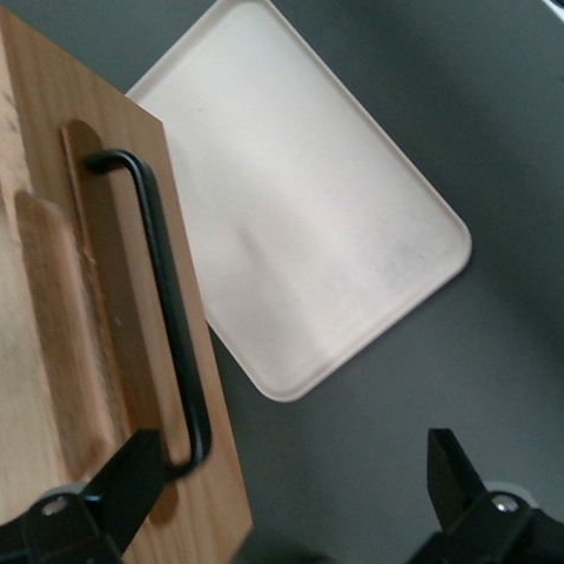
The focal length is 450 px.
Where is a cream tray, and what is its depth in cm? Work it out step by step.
Location: (314, 201)
Edges: (154, 65), (383, 332)
Size in pixels = √((383 - 154)² + (332 - 65)²) = 352 px
True size ≈ 38.6 cm
Depth = focal length × true size / size in pixels = 450 × 38.6 / 352 = 49.3 cm
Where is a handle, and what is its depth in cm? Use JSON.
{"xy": [167, 306], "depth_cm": 18.7}
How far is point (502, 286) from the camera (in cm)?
43.6
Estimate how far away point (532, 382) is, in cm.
43.2
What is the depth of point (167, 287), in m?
0.188
